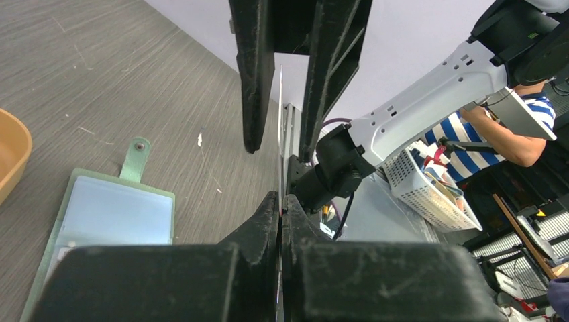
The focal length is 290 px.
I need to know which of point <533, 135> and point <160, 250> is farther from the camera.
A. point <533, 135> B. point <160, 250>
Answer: A.
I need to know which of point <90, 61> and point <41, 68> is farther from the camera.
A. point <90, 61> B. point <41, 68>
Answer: A.
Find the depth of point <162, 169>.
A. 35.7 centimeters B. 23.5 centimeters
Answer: A.
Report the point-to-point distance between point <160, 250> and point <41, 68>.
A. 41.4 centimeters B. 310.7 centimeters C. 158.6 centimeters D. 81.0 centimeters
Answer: A.
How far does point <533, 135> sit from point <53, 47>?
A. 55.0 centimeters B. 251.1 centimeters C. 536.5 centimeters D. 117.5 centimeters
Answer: D.
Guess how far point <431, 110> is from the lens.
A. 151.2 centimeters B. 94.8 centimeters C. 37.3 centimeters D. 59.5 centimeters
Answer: C.
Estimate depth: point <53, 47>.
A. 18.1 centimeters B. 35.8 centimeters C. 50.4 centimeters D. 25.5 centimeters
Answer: B.
